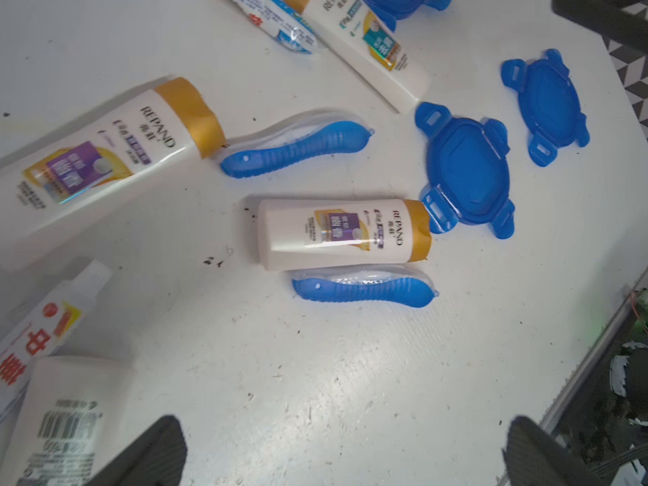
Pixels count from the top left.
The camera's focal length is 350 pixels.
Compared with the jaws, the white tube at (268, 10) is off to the left.
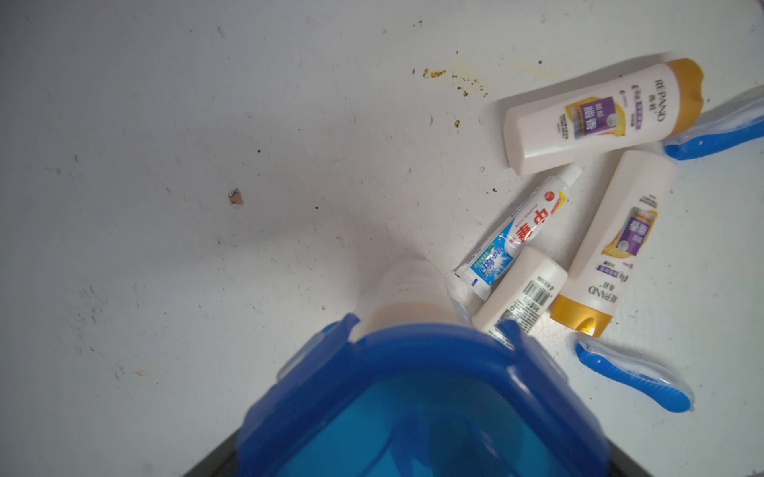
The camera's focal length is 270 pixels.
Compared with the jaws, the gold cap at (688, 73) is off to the right.
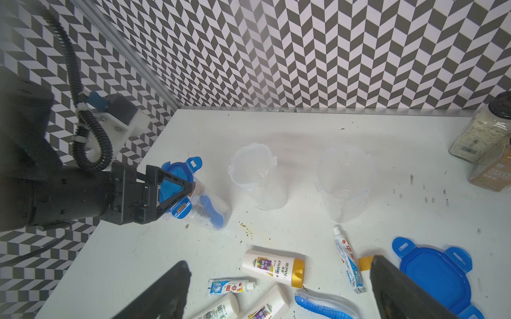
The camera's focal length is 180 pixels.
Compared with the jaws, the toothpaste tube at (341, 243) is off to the right.
